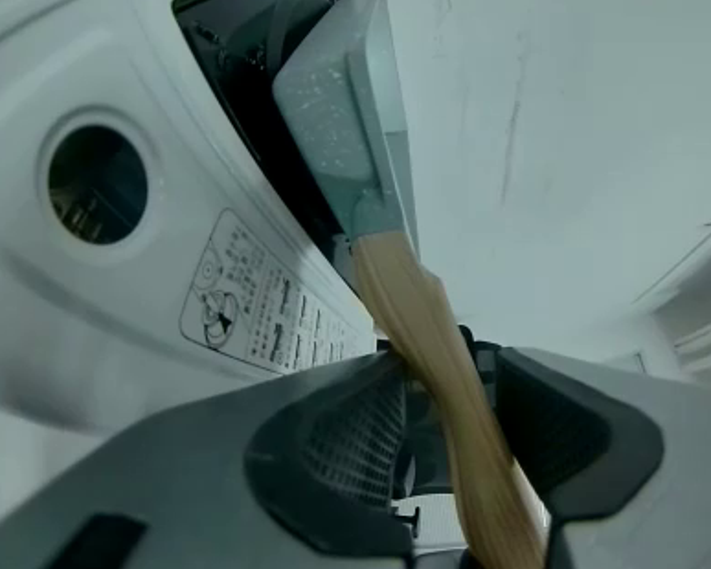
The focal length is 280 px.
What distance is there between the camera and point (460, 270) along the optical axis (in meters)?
0.91

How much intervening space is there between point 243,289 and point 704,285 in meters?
2.79

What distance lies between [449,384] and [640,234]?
3.675ft

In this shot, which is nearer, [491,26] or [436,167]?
[491,26]

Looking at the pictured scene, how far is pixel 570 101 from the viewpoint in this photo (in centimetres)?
32.7

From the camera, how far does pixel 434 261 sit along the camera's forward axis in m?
0.87

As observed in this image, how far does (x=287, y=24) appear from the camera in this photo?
0.341ft

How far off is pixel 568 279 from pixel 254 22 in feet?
4.22

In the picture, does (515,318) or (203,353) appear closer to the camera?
(203,353)

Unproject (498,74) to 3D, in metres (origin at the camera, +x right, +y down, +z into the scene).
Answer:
(0.215, -0.341, 0.323)

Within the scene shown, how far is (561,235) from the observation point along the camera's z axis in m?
0.69

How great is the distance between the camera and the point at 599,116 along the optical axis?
33.2 cm

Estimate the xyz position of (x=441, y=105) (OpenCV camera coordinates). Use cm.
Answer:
(13.5, -31.0, 39.9)

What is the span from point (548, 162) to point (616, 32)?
307 mm

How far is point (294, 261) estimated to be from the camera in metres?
0.12

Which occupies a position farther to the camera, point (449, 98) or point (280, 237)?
point (449, 98)

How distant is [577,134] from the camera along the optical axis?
0.38 meters

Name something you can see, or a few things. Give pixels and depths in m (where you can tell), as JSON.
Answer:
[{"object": "handle", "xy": [441, 384], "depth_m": 0.091}, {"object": "pan", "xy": [346, 116]}]
